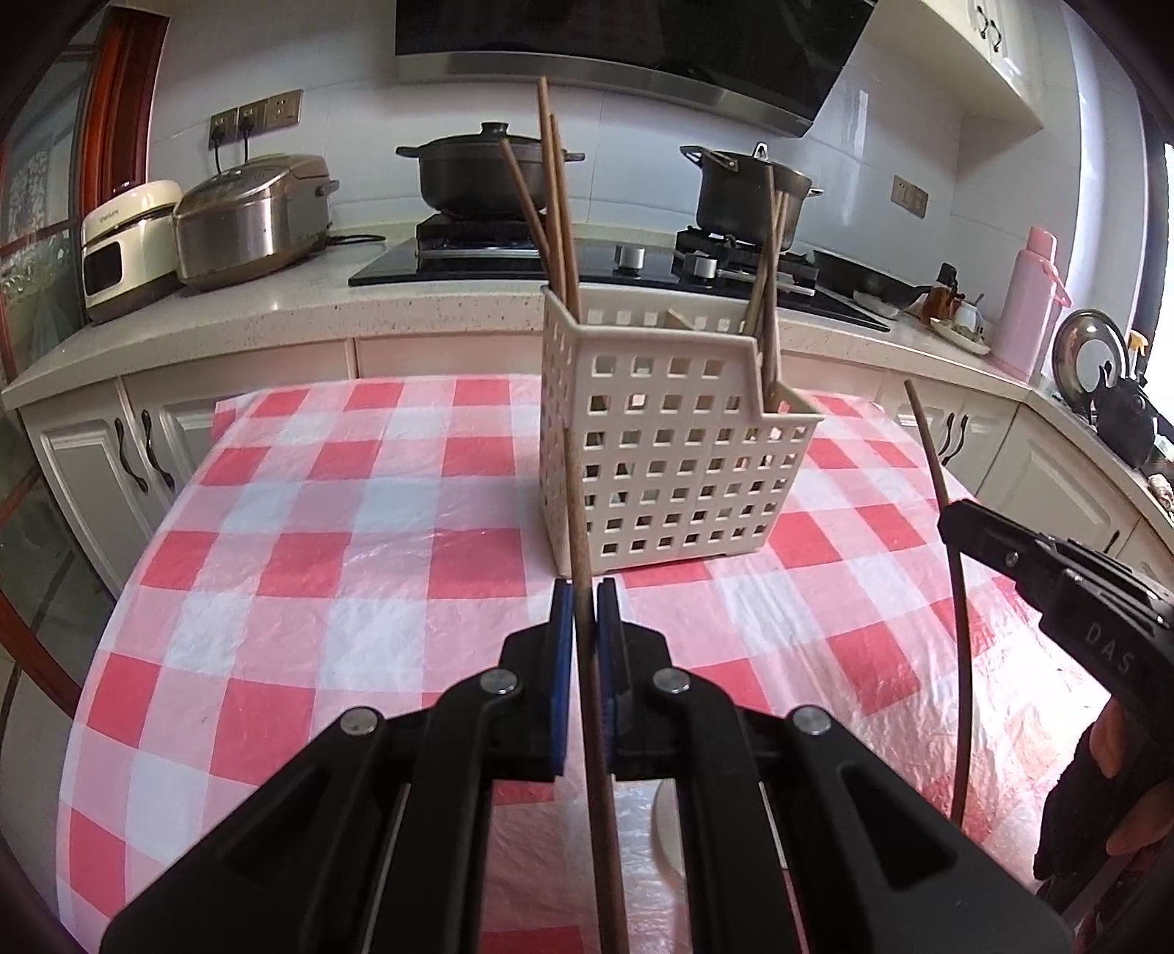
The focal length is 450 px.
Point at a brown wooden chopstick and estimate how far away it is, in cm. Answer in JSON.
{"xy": [960, 588], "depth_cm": 13.7}
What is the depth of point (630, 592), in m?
0.255
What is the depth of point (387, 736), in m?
0.064
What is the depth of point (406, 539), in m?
0.269
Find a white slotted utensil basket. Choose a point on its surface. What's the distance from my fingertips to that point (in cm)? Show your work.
Where the fingertips would meet: at (584, 601), depth ~ 13.1 cm
White slotted utensil basket: at (687, 465), depth ~ 22.7 cm
Ahead = object depth - fingertip depth = 22.7 - 13.1 = 9.6 cm
Right of the fingertips ~ 5.2 cm
Down from the fingertips ~ -4.4 cm
Straight-line distance = sqrt(ahead**2 + right**2 + down**2) = sqrt(9.6**2 + 5.2**2 + (-4.4)**2) = 11.8 cm
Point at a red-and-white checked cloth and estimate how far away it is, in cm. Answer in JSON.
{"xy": [356, 548], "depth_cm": 25.8}
